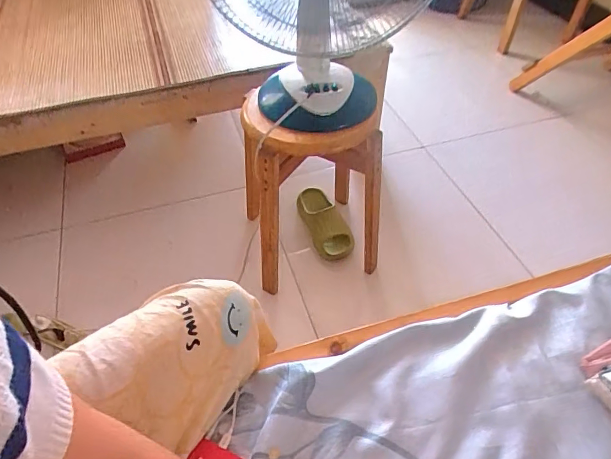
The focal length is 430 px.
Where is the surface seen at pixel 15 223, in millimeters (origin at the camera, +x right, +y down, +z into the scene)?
(-837, -17, 1254)

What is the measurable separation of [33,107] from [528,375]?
3.859 ft

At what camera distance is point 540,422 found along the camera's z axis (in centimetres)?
54.5

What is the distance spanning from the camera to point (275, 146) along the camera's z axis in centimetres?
86.0

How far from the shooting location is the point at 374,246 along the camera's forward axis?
115.7cm

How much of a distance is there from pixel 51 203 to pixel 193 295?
3.417 ft

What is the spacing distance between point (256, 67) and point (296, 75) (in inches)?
10.39

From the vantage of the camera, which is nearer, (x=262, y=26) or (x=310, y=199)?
(x=262, y=26)

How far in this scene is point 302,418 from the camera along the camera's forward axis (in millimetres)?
544

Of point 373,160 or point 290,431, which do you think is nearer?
point 290,431

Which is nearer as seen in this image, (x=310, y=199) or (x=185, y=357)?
(x=185, y=357)

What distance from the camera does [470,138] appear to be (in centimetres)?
167.0

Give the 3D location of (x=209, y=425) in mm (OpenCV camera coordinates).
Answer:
(-115, 234, 521)

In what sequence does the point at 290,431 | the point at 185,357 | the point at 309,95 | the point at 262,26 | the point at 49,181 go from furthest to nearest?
the point at 49,181
the point at 309,95
the point at 262,26
the point at 290,431
the point at 185,357

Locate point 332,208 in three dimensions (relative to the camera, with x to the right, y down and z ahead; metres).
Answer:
(0.079, -0.060, 1.257)

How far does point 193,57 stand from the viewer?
137.7 centimetres

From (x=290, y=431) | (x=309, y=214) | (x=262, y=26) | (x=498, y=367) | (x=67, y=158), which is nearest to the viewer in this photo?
(x=290, y=431)

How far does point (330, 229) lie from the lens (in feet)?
3.924

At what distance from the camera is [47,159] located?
142.0cm

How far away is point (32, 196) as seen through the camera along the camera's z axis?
1.313 m

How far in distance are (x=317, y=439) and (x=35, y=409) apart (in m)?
0.379

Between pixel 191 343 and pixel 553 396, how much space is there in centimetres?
46.7

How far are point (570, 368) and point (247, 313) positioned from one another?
44.1cm
